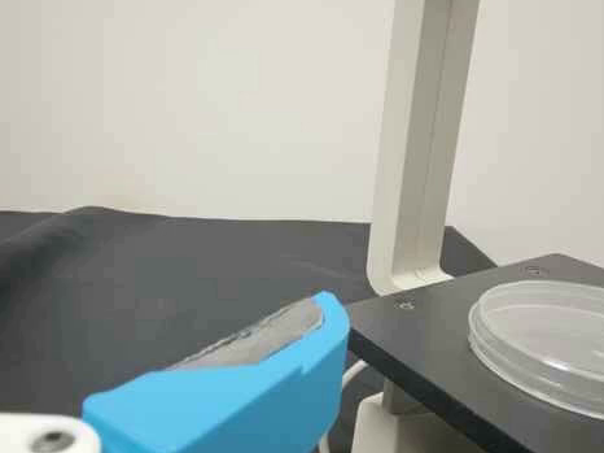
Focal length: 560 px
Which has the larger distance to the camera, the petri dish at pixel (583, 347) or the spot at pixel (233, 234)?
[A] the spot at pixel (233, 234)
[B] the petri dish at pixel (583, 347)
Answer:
A
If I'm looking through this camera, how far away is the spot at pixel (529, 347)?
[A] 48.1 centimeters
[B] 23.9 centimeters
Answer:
B
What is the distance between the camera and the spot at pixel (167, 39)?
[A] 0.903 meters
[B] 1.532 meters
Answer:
A
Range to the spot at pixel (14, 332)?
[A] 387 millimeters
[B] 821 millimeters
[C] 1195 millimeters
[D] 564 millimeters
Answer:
D
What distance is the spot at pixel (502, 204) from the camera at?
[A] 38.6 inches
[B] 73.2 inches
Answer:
A
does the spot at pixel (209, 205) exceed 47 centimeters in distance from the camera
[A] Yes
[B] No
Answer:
A
